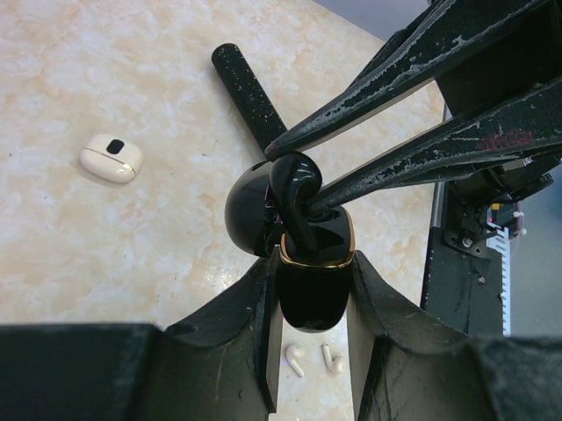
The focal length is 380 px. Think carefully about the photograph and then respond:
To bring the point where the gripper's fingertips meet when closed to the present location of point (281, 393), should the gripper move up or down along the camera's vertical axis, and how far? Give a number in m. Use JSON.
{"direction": "down", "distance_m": 0.153}

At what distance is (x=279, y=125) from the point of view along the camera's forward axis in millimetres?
447

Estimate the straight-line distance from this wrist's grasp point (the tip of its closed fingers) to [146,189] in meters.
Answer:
0.301

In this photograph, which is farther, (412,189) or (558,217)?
(558,217)

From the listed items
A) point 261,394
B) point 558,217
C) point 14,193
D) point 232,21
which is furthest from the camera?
point 558,217

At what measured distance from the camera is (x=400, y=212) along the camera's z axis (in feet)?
1.630

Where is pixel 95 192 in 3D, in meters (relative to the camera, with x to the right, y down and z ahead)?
(-0.182, -0.018, 0.389)

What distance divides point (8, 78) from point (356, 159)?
1.322 feet

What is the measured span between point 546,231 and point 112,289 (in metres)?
0.614

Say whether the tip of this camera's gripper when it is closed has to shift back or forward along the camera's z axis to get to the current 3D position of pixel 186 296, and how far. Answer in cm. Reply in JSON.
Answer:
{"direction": "forward", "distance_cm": 22.2}

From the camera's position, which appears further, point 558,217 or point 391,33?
point 391,33

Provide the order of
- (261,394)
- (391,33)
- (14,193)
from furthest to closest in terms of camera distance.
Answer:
(391,33) > (14,193) > (261,394)

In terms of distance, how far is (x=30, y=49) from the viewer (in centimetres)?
43.6

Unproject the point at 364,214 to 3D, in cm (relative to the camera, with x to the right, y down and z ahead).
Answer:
(10.8, 0.5, 47.8)

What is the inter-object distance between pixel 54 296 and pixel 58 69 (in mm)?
253

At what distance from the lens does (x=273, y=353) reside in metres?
0.106

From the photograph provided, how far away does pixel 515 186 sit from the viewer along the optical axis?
0.425 meters

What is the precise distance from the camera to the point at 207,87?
1.602 ft

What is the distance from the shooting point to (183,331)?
7.3cm

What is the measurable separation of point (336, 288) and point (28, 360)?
0.086 metres

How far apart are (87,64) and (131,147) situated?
5.34 inches

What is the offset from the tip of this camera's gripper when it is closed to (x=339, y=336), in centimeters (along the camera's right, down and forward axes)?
(4.9, 11.4, 24.9)

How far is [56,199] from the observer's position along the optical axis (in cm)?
37.5

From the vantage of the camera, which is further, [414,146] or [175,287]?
[175,287]

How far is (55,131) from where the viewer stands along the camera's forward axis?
40.4cm

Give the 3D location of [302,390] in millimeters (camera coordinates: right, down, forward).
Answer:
(21, 174, 364)

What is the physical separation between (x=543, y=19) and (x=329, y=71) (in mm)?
500
